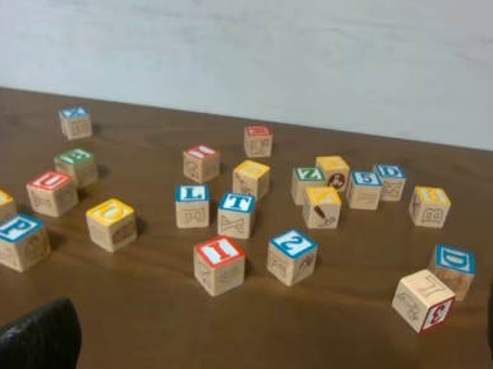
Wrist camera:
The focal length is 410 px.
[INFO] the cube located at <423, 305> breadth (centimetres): 4.5
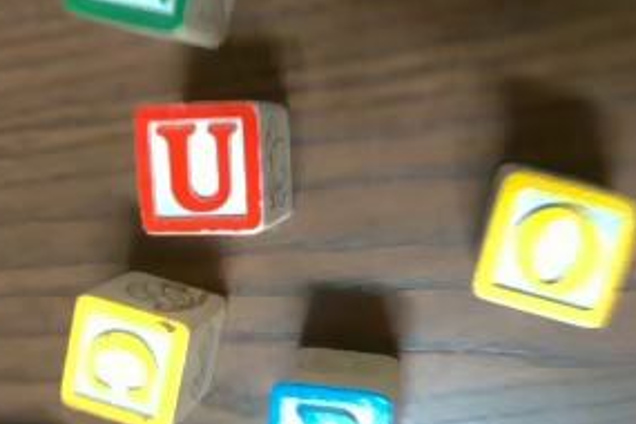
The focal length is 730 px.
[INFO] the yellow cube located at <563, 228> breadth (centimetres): 3.1
